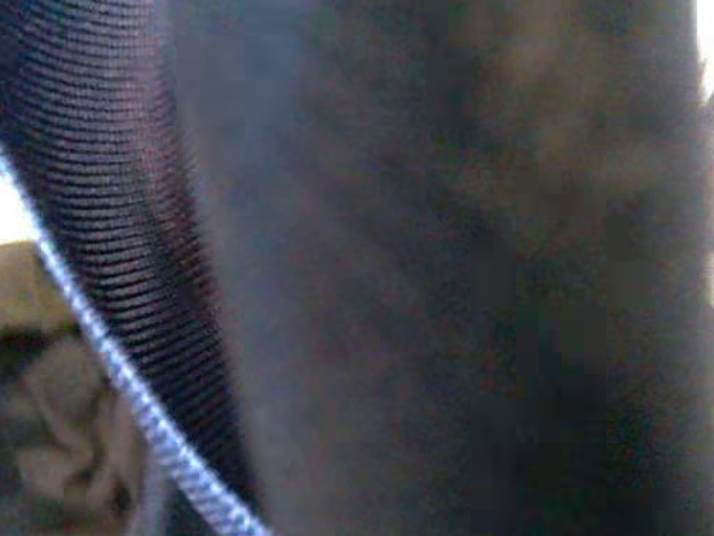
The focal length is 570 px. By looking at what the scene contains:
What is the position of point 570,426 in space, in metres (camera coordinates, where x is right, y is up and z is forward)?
(0.026, -0.020, 0.071)

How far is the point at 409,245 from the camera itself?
0.077 m

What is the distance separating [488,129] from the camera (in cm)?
8.4

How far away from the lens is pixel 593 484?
0.226 feet

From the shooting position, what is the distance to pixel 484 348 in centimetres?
7.3

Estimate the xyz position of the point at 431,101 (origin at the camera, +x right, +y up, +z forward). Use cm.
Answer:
(1.2, 2.6, 8.9)

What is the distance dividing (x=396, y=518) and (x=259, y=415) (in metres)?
0.024

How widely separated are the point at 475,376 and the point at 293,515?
3.3 cm

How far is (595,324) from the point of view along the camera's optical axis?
0.072 metres

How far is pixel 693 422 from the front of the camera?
71 millimetres

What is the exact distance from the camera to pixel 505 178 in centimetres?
7.6

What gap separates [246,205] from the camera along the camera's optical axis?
0.084m

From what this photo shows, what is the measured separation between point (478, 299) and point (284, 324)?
0.027 metres

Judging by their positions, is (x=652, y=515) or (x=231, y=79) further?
(x=231, y=79)

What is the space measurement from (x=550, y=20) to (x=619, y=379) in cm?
5.3

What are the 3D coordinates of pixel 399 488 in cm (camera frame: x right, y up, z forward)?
(0.5, -2.9, 7.4)

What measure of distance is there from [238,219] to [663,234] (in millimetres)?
58

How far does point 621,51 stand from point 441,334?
4.5 cm

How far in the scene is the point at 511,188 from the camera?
0.075 metres
